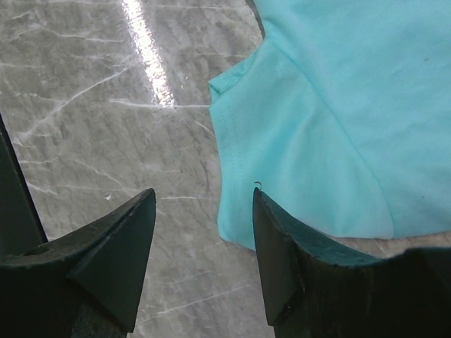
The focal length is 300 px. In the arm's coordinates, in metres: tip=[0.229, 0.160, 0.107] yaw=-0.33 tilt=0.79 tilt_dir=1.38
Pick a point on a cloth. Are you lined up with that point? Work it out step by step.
Cloth: pixel (334, 116)
Going straight down, the gripper lands at: (224, 171)
Offset right in the picture ≈ 0.083 m
Offset up in the picture ≈ 0.043 m
Picture right, in the arm's axes = (cos(yaw), sin(yaw)) = (cos(-0.33), sin(-0.33)) = (0.946, -0.324)
Picture up, in the arm's axes = (-sin(yaw), cos(yaw)) = (0.324, 0.946)
Move = offset right × picture right + offset up × picture up = 0.083 × (0.946, -0.324) + 0.043 × (0.324, 0.946) = (0.092, 0.014) m
Target = tip + move = (0.229, 0.160) + (0.092, 0.014) = (0.321, 0.174) m
Length of the move = √(0.092² + 0.014²) = 0.093 m
Lined up (within 0.02 m)? 0.093 ≥ 0.02, so no
